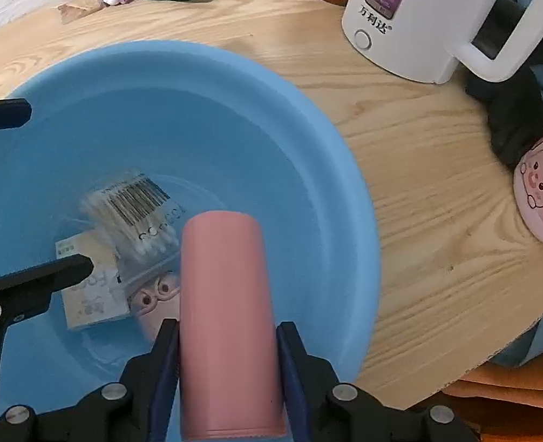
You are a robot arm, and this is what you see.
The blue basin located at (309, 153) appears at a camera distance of 16.1 centimeters.
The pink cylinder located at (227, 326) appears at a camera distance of 9.8 centimeters.
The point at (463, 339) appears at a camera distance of 24.2 centimeters.
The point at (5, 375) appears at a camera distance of 12.8 centimeters.
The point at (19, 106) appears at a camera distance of 13.1 centimeters.
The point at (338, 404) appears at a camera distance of 7.2 centimeters.
